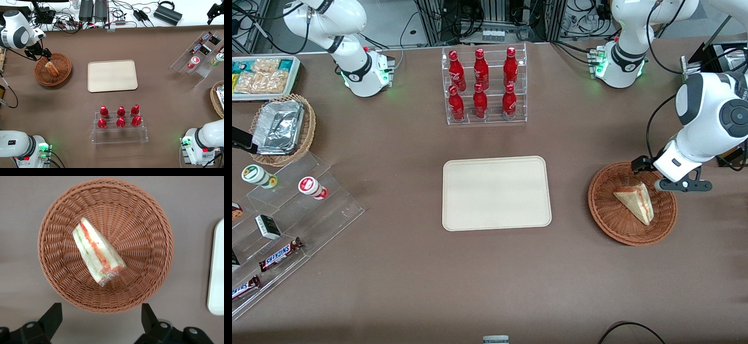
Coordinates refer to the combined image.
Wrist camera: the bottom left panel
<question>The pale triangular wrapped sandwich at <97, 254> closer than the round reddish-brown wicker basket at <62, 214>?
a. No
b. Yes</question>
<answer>b</answer>
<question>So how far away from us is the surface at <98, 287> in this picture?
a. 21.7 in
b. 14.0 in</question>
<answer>b</answer>
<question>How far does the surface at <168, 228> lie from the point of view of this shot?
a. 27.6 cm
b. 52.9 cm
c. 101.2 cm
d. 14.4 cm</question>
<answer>a</answer>
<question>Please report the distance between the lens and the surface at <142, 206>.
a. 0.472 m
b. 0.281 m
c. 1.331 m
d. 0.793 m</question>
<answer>b</answer>
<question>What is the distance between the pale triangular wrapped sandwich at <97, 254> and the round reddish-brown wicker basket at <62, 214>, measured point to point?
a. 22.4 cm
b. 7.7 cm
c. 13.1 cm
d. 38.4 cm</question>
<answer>c</answer>
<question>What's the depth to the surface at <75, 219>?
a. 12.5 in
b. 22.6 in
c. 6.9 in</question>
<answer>a</answer>
